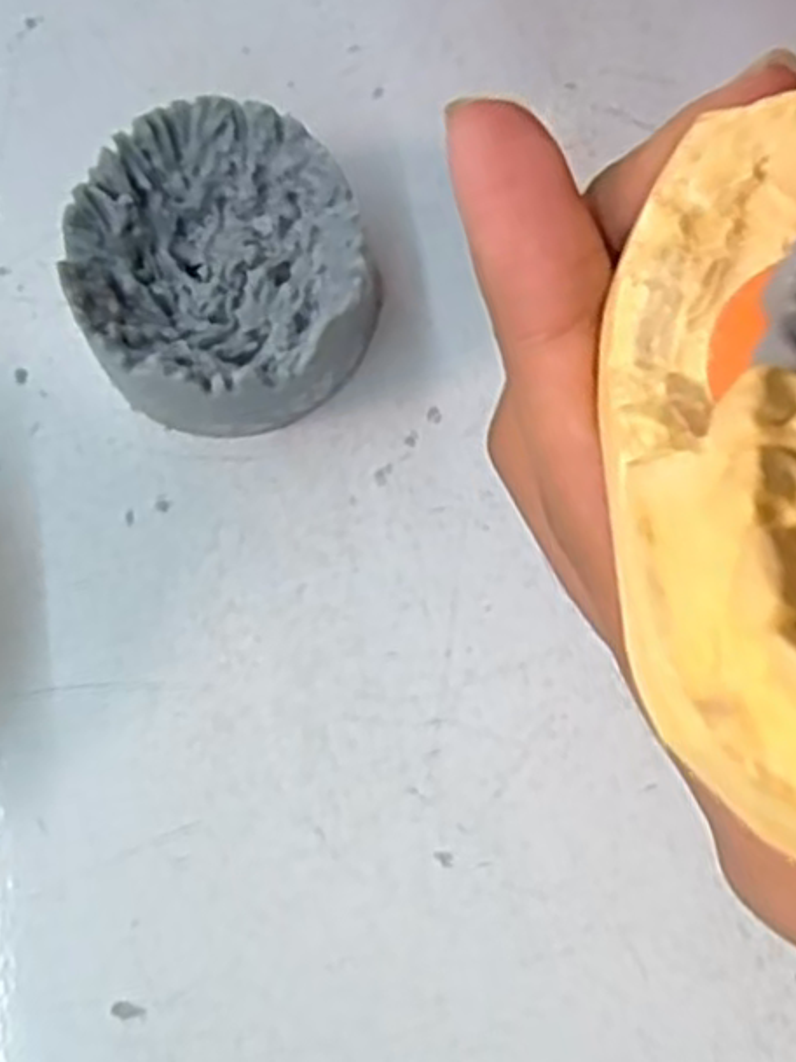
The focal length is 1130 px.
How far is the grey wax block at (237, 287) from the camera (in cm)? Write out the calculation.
Edges: (218, 95), (218, 437)
Actual size ≈ 5.9 cm
Apparent size = 437 - 95 = 342 px
Depth = focal length × actual size / apparent size = 1130 × 5.9 / 342 = 19.5 cm
